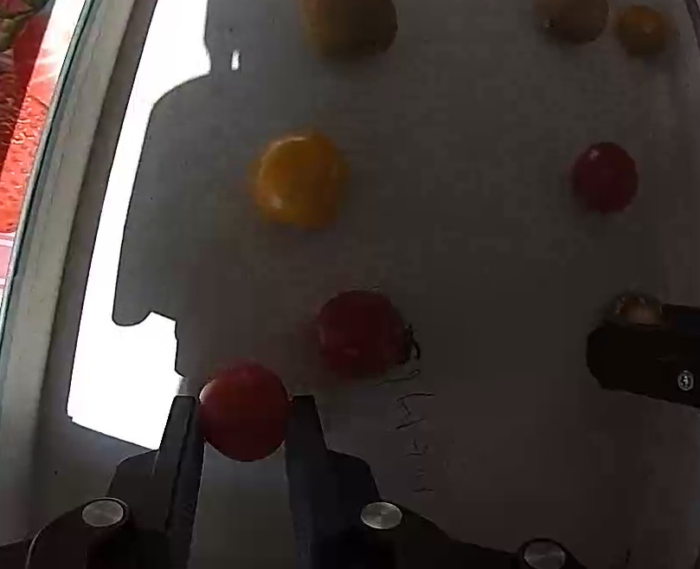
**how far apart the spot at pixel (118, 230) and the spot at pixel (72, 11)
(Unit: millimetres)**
74 millimeters

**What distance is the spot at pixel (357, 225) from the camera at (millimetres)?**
145 millimeters

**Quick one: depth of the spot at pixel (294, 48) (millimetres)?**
149 millimeters

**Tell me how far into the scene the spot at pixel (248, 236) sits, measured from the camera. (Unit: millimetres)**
137 millimeters

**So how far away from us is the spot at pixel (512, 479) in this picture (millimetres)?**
148 millimeters

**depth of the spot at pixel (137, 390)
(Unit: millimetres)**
124 millimeters

